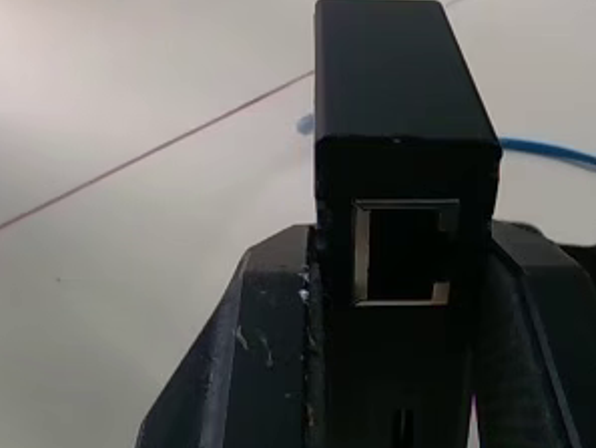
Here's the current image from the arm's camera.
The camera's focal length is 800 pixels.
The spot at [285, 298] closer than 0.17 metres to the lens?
yes
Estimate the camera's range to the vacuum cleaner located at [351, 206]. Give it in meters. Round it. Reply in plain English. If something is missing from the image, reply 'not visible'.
not visible
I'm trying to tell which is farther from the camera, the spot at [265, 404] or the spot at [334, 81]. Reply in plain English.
Looks like the spot at [334, 81].
